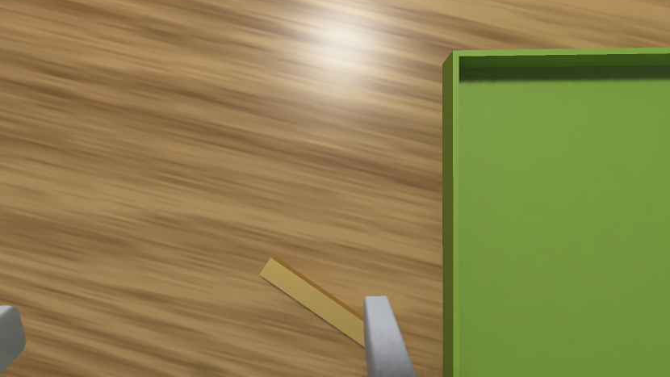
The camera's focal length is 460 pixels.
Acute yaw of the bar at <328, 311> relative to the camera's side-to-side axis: 34°
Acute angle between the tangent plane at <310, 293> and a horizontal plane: 0°
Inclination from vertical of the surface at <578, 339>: 90°
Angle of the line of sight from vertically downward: 3°
